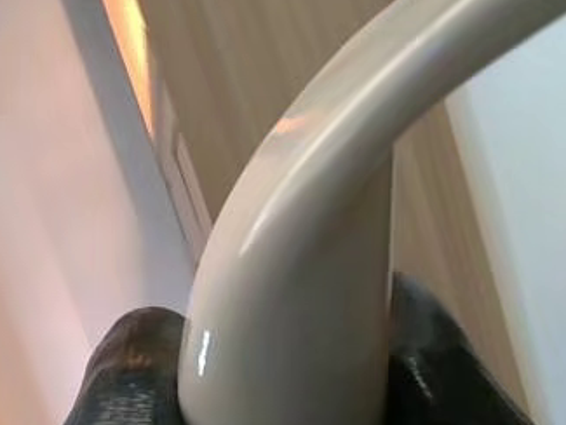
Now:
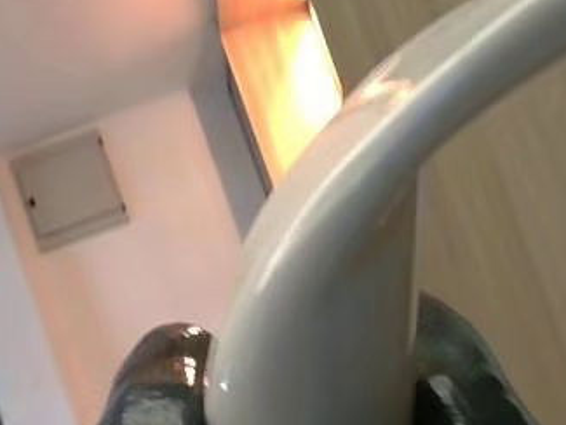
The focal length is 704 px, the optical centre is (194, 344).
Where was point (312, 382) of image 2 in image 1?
moved
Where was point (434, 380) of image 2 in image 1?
on the gripper
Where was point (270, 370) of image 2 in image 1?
moved
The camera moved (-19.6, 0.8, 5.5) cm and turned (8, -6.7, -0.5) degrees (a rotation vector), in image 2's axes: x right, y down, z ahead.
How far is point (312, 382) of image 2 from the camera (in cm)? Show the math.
Same point in image 1: it moved, so can't triangulate
Depth by eye ≈ 6.1 cm
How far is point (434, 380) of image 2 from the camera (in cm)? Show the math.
Same point in image 1: it moves with the camera, so can't triangulate
Depth by eye ≈ 6.8 cm
